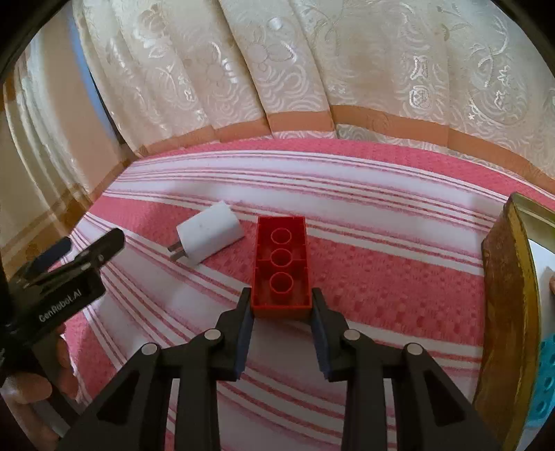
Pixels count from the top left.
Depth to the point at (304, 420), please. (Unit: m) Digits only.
0.080
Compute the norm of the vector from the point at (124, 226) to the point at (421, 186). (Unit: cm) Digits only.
35.5
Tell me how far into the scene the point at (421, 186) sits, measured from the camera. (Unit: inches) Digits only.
6.5
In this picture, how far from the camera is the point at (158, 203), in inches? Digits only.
9.5
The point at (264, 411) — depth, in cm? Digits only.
8.6
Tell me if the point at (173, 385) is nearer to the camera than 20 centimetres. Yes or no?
Yes.
